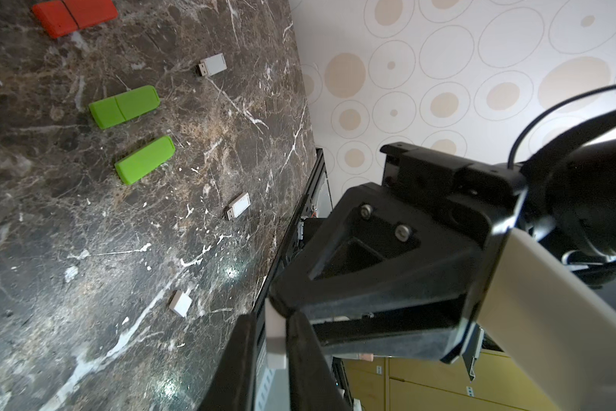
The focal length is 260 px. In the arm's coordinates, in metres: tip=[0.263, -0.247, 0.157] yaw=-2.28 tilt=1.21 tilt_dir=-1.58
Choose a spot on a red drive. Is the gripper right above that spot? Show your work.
Red drive: pixel (74, 13)
Going straight down, the gripper lands at: (271, 327)
Error right in the image: about -0.016 m
Error up in the image: about 0.166 m
Image right, in the arm's axes = (cos(yaw), sin(yaw)) = (cos(-2.28), sin(-2.28)) = (-0.651, -0.759)
Image up, in the arm's axes = (-sin(yaw), cos(yaw)) = (0.759, -0.651)
Move = error right * image right + error up * image up = -0.016 * (-0.651, -0.759) + 0.166 * (0.759, -0.651) = (0.136, -0.096) m
New position = tip + move = (0.263, -0.247) + (0.136, -0.096) = (0.399, -0.343) m
Length of the move = sqrt(0.136^2 + (-0.096)^2) = 0.166 m
Lined up (within 0.02 m)? 0.166 >= 0.02, so no
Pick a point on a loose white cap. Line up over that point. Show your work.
Loose white cap: pixel (181, 304)
Going straight down, the gripper lands at: (271, 327)
Error right in the image: about 0.102 m (measured parallel to the ground, though from here the point appears left of the landing spot)
Error up in the image: about -0.030 m (measured parallel to the ground, though from here the point appears above the landing spot)
Image right, in the arm's axes = (cos(yaw), sin(yaw)) = (cos(-2.28), sin(-2.28)) = (-0.651, -0.759)
Image up, in the arm's axes = (-sin(yaw), cos(yaw)) = (0.759, -0.651)
Move = error right * image right + error up * image up = 0.102 * (-0.651, -0.759) + (-0.030) * (0.759, -0.651) = (-0.089, -0.058) m
New position = tip + move = (0.263, -0.247) + (-0.089, -0.058) = (0.174, -0.305) m
Length of the move = sqrt((-0.089)^2 + (-0.058)^2) = 0.106 m
Lined up before moving (within 0.02 m)? 0.106 >= 0.02, so no
